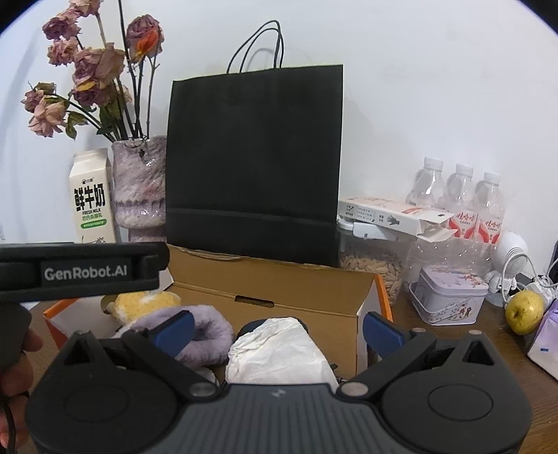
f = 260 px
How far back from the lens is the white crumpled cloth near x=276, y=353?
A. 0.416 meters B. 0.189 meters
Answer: B.
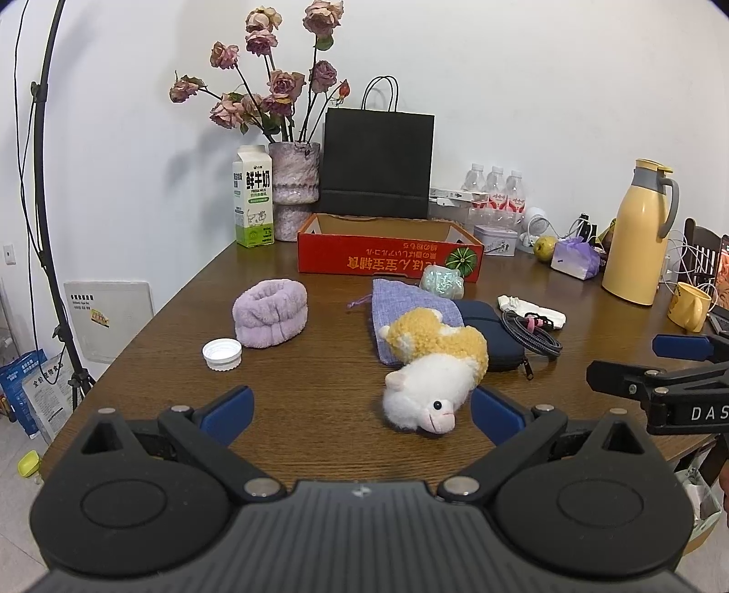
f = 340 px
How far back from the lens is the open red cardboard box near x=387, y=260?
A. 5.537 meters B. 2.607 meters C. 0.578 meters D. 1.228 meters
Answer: C.
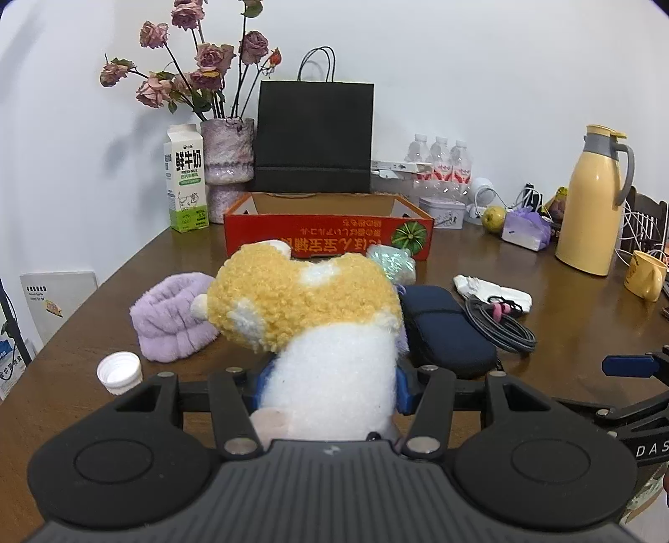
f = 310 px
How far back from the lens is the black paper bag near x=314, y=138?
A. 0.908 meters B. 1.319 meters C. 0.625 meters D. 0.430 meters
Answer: C.
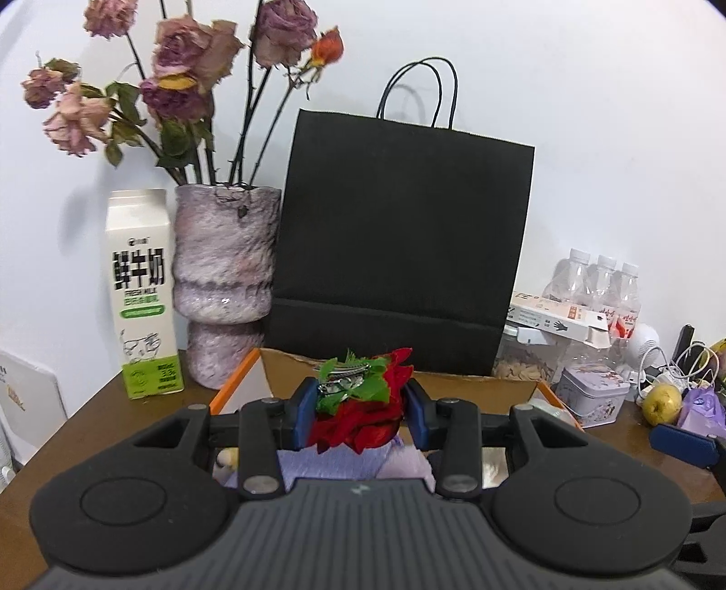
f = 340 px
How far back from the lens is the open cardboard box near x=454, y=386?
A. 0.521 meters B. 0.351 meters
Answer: B.
